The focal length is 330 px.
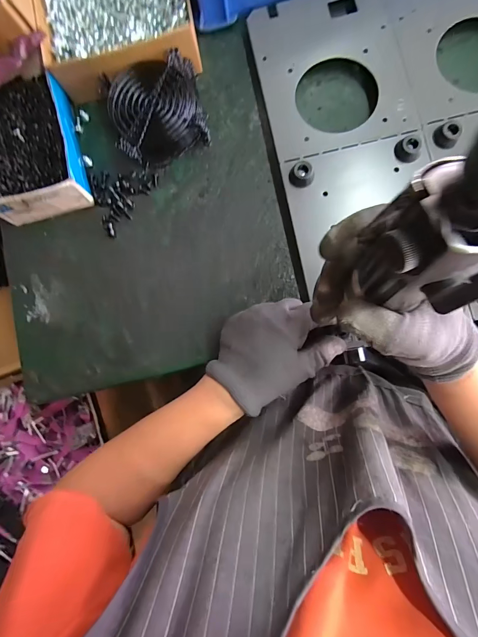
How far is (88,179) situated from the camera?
37.8 centimetres

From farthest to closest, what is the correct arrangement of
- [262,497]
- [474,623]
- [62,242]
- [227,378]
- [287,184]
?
[62,242]
[287,184]
[227,378]
[262,497]
[474,623]

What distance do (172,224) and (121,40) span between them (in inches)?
7.72

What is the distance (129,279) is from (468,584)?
361 mm

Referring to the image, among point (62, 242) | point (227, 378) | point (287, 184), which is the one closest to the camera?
point (227, 378)

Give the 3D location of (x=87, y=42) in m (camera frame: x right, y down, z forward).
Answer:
(-0.166, -0.302, 0.358)

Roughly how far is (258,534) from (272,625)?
4.6 cm

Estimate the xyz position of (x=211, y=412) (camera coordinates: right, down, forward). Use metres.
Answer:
(-0.025, 0.085, 0.298)

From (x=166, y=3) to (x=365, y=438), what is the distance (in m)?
0.474

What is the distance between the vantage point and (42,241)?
0.376 meters

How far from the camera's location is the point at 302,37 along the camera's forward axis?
0.357m

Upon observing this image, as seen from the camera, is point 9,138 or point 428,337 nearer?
point 428,337

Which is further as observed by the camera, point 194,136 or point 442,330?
point 194,136

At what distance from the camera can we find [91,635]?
0.536 ft

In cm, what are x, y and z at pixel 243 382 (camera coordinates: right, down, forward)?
(0.4, 5.5, 28.2)

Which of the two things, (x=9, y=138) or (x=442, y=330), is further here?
(x=9, y=138)

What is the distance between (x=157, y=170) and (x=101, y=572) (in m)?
0.372

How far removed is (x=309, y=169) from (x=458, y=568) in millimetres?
332

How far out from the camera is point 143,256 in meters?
0.362

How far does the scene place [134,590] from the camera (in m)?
0.190

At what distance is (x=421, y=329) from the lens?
0.591 feet

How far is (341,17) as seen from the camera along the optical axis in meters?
0.354

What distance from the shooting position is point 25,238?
378 millimetres
